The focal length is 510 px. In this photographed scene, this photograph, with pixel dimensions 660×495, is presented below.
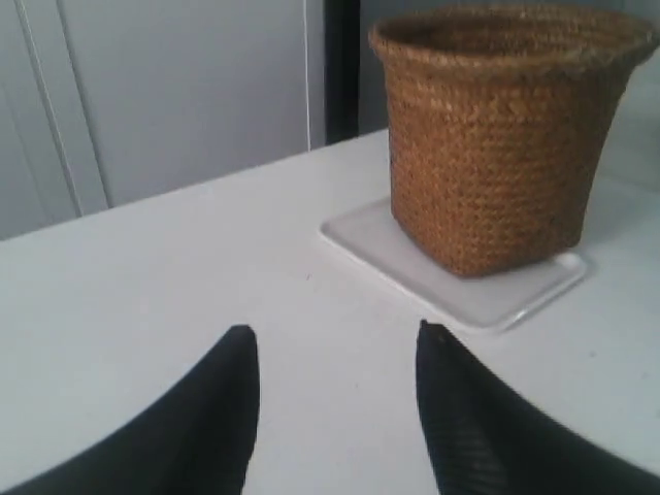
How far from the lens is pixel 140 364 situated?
0.414 m

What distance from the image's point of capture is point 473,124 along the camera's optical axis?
42.1 centimetres

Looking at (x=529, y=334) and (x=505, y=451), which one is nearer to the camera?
(x=505, y=451)

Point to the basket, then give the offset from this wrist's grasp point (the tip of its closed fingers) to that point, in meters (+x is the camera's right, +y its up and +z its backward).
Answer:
[495, 144], offset (0.140, 0.100, -0.305)

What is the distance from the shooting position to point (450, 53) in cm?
60.8

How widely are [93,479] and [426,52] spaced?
403 mm

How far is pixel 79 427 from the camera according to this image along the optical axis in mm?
364

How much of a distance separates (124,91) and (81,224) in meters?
0.261

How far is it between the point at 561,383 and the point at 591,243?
0.722 feet

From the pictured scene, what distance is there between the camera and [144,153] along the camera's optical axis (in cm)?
81.9

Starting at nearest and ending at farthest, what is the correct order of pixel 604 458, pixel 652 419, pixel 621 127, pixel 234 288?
pixel 604 458 < pixel 652 419 < pixel 234 288 < pixel 621 127

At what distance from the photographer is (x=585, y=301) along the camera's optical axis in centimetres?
46.1

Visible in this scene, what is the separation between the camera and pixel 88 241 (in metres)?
0.565

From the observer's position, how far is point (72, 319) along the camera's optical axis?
18.25 inches

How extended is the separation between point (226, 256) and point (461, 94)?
0.927ft

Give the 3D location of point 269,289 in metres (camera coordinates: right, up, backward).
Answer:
(-0.053, -0.060, -0.488)

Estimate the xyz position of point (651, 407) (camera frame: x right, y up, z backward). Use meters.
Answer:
(0.229, -0.127, -0.361)

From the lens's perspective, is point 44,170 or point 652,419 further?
point 44,170
